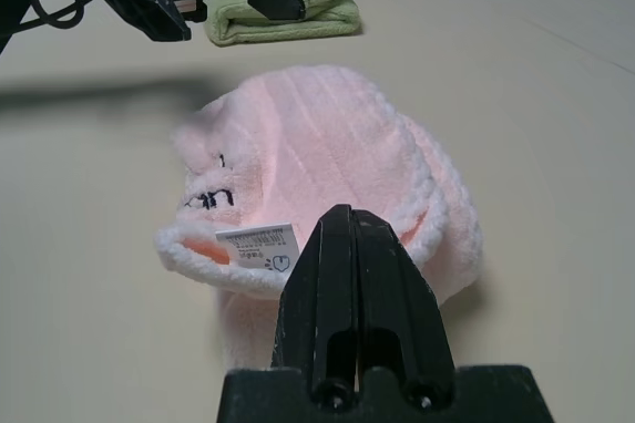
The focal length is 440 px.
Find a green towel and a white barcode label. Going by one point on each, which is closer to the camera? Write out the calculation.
Green towel: pixel (234, 23), depth ≈ 47.1 cm
White barcode label: pixel (258, 246), depth ≈ 14.3 cm
Comparison: 14.3 < 47.1
Closer to the camera: white barcode label
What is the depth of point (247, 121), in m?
0.21
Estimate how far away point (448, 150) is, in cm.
30.7
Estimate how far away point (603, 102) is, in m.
0.37
